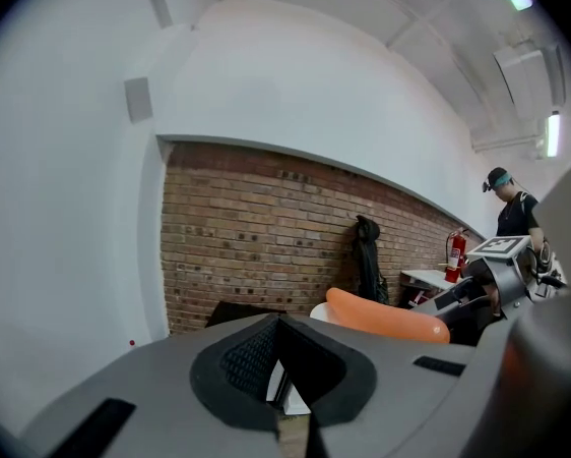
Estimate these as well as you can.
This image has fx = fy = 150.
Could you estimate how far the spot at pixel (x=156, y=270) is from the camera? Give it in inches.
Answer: Around 29.5 in.
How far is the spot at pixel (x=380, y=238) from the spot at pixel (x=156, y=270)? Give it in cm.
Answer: Around 162.5 cm.
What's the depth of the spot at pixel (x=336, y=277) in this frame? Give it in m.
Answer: Around 1.075 m.
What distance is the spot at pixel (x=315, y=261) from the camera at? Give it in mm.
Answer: Around 1019 mm.
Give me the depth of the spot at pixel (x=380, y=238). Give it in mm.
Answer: Around 1150 mm.
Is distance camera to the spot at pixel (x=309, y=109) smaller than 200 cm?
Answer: Yes.
